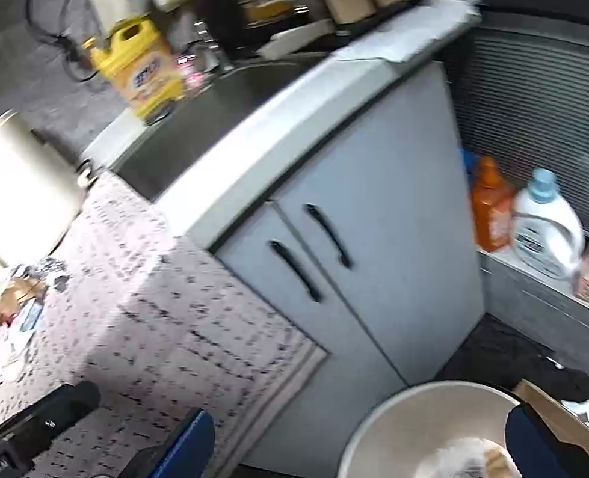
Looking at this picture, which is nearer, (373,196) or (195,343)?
(195,343)

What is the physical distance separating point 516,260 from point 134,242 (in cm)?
74.5

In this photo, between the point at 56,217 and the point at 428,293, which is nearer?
the point at 56,217

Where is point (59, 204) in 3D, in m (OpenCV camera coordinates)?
(-0.410, -0.077, 0.550)

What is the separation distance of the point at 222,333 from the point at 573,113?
63.4 cm

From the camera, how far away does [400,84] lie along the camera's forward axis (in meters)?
0.445

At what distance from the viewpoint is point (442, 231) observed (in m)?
0.637

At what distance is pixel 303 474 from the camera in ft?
2.236

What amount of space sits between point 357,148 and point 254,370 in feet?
1.006

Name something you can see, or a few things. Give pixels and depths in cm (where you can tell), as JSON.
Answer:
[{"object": "white kettle", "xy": [13, 197]}, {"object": "desk", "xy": [160, 305], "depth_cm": 34.9}]

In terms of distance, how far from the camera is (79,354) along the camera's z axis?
31.8cm

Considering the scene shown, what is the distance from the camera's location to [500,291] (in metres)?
0.832

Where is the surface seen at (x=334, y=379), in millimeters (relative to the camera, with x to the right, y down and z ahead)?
(66, 244, 610)

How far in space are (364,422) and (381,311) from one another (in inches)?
10.81

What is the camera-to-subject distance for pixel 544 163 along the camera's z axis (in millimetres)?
592

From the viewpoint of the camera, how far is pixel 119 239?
401 millimetres

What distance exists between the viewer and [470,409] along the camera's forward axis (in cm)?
36.3

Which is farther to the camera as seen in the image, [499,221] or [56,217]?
[499,221]
